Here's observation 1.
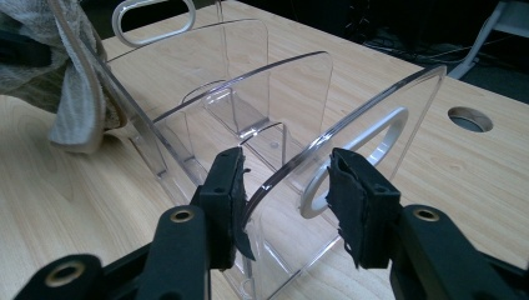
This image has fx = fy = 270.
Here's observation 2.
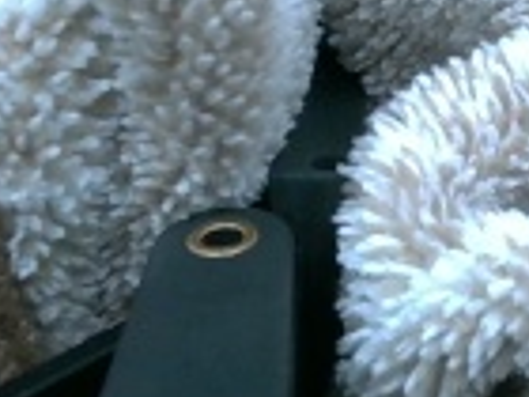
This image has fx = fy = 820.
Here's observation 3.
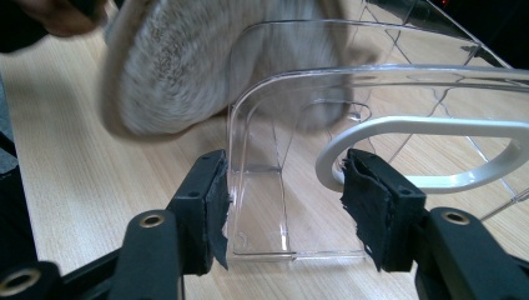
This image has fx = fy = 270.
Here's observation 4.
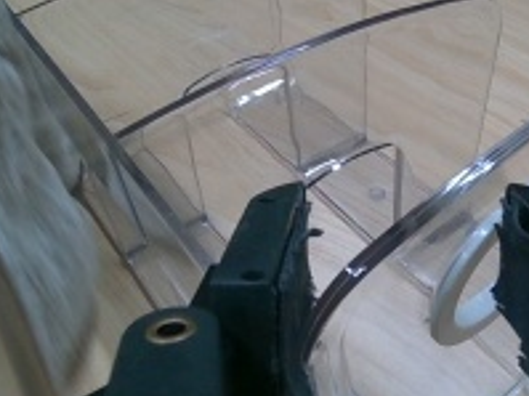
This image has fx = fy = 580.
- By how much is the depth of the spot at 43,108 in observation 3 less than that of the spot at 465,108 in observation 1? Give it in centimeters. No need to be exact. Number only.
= 11
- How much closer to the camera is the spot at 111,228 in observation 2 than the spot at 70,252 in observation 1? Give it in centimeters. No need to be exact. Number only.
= 13
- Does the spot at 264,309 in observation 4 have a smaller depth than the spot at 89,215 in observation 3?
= Yes
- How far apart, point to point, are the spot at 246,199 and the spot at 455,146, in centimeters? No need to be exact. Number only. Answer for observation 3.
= 24
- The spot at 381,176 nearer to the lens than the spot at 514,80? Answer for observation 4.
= Yes
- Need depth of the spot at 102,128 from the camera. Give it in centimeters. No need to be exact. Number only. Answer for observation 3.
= 24
